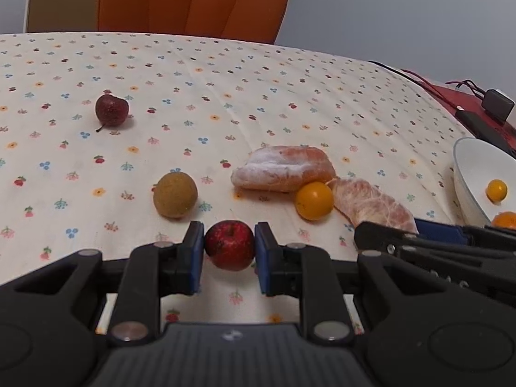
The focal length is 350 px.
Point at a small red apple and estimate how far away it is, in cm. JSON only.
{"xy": [230, 245], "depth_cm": 13.5}
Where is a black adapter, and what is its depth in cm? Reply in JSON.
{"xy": [498, 103], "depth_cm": 53.0}
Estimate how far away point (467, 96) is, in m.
0.607
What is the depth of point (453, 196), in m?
0.283
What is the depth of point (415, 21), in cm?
104.3
